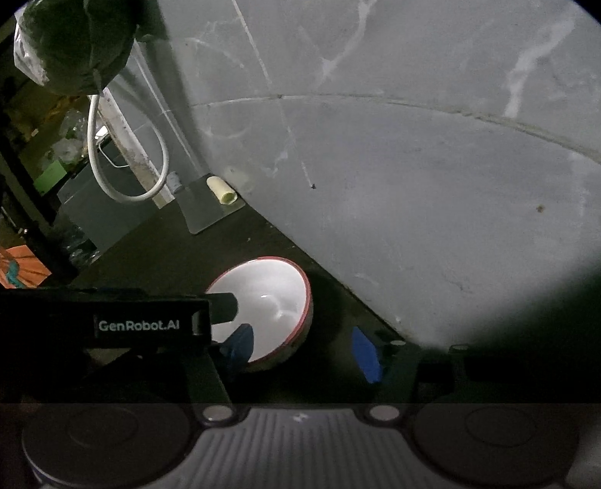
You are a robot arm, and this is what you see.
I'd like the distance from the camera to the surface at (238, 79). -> 146 millimetres
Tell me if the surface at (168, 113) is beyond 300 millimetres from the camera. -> Yes
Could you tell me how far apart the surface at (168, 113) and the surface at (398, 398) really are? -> 639 millimetres
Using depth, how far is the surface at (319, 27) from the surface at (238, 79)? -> 90 millimetres
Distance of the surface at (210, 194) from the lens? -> 410 millimetres
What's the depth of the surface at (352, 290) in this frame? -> 206 millimetres
